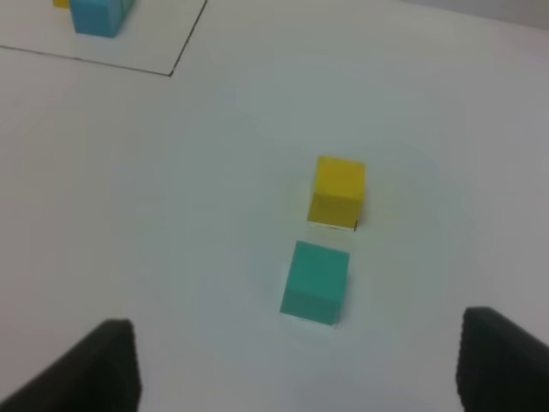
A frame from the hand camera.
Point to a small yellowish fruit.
small yellowish fruit not visible
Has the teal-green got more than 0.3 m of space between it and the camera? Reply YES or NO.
YES
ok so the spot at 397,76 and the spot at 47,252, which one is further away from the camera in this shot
spot at 397,76
